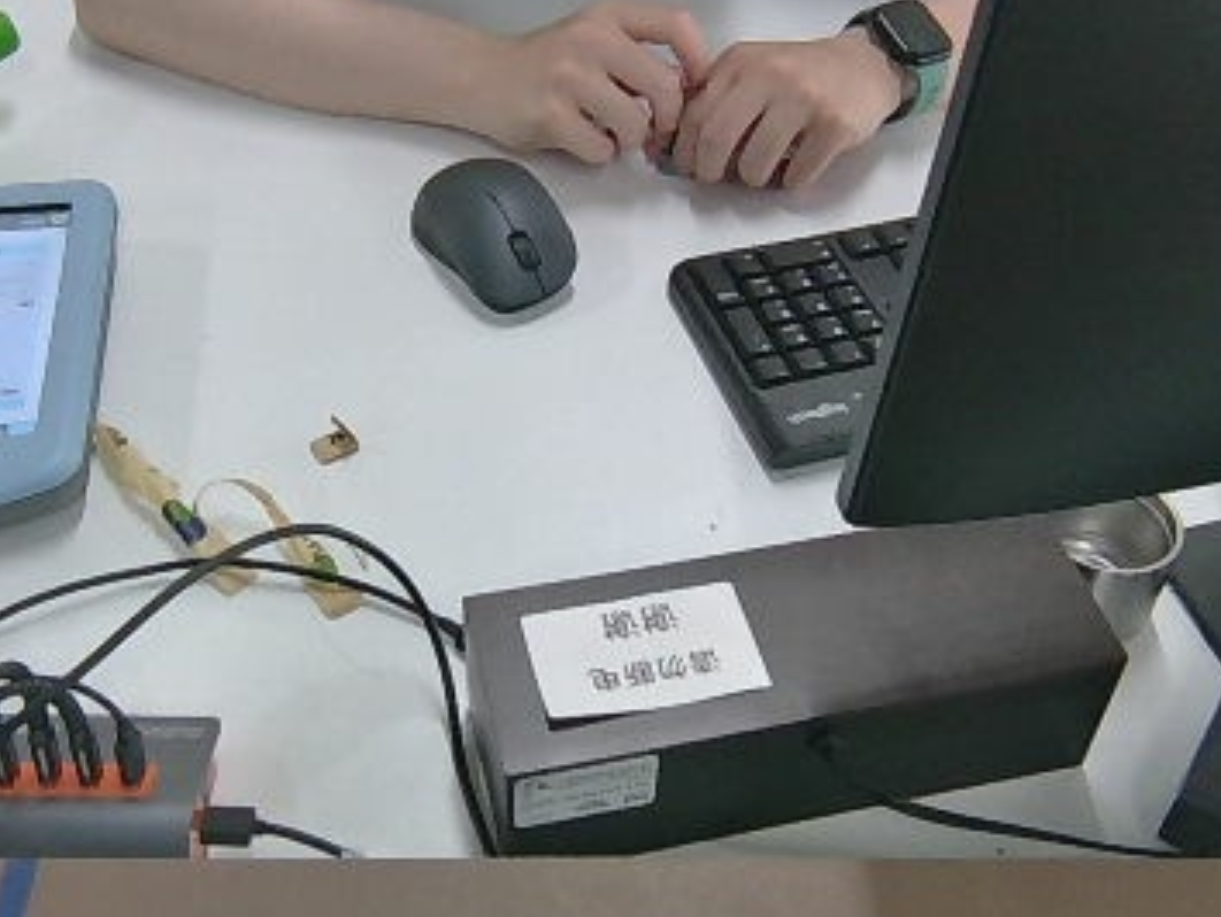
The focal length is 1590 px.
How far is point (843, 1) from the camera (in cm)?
100.1
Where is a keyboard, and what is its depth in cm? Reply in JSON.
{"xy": [781, 315], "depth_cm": 76.5}
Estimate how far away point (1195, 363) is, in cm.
47.6
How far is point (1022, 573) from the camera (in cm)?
59.2
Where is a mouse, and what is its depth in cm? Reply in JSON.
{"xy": [491, 222], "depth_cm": 79.2}
